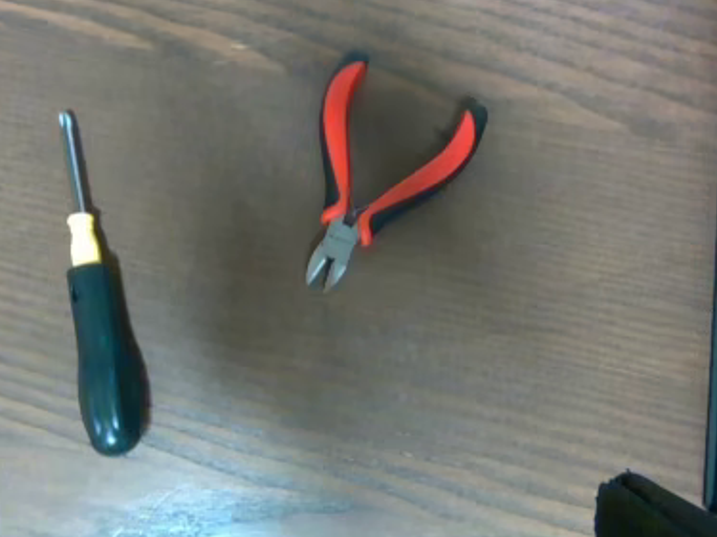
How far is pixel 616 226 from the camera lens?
28.8 centimetres

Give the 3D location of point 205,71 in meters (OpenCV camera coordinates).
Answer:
(-0.071, -0.091, 0.285)

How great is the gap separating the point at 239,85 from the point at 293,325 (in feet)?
0.38

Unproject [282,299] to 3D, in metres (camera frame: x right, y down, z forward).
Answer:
(-0.033, 0.013, 0.265)

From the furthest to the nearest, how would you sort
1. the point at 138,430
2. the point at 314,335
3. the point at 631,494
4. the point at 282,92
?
the point at 282,92 > the point at 314,335 > the point at 138,430 > the point at 631,494

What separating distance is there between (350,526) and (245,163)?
0.16 metres

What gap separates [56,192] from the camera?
0.868 feet

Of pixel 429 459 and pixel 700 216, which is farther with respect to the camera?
pixel 700 216

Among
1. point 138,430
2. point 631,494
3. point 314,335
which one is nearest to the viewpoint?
point 631,494

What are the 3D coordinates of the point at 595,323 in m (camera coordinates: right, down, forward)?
(0.101, 0.024, 0.277)

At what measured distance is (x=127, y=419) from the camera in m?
0.23

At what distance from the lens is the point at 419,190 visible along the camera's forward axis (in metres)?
0.27

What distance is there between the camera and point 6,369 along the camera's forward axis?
0.806 ft

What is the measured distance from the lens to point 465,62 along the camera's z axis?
0.981ft

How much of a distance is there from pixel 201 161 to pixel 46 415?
0.418 ft

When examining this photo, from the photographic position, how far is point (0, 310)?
9.87 inches

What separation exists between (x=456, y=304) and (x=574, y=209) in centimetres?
7.0

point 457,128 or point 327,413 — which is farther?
point 457,128

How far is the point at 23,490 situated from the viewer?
0.776 ft

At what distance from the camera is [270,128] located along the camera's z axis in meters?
0.28

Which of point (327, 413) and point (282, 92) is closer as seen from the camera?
point (327, 413)

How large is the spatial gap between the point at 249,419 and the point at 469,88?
180 mm

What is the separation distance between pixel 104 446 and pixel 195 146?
13.5 cm
